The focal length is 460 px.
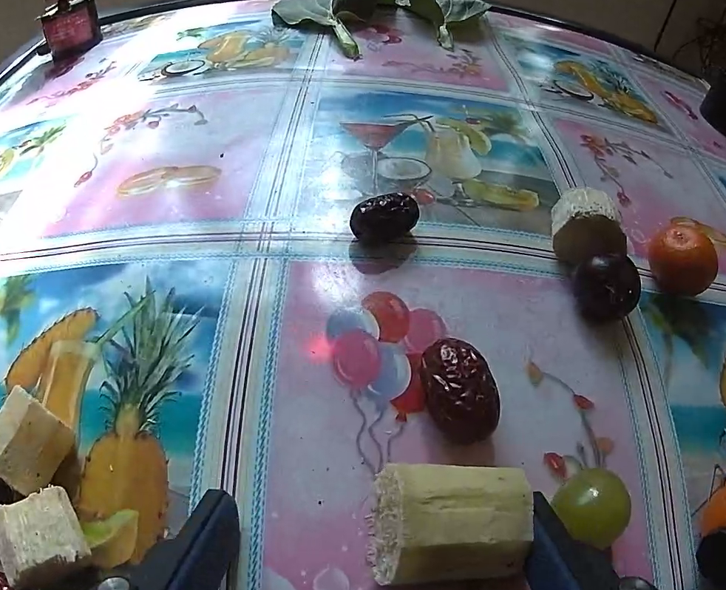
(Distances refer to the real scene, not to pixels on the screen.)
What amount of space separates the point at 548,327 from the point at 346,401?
0.080 meters

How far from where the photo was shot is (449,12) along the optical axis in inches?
14.02

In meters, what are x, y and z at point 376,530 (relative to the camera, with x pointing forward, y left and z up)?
(0.105, -0.003, -0.060)

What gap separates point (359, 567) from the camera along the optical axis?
10.6 centimetres

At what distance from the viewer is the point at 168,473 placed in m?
0.120

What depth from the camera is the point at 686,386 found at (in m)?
0.148

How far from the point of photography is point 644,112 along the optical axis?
0.998 ft

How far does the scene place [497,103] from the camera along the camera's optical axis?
26.9 centimetres

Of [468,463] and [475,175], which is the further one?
[475,175]

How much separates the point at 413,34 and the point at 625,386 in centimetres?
32.4

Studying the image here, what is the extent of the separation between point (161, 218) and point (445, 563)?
17.3cm

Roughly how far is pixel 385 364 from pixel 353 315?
0.071ft

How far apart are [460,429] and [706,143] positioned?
369 mm

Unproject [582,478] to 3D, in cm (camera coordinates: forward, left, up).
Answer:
(10.8, -6.1, -4.9)

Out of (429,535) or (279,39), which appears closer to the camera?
(429,535)

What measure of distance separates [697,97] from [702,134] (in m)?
0.117

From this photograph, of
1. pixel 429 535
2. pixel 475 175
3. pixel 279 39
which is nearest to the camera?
pixel 429 535

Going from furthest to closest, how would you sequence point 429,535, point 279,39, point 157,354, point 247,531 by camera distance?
point 279,39 → point 157,354 → point 247,531 → point 429,535

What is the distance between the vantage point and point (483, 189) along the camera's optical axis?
206 millimetres

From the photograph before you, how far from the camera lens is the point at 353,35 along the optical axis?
12.93 inches

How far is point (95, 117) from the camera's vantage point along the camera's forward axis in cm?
25.0

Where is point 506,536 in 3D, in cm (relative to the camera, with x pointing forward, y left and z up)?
(8.9, -3.3, -5.4)

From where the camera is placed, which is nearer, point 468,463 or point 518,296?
point 468,463
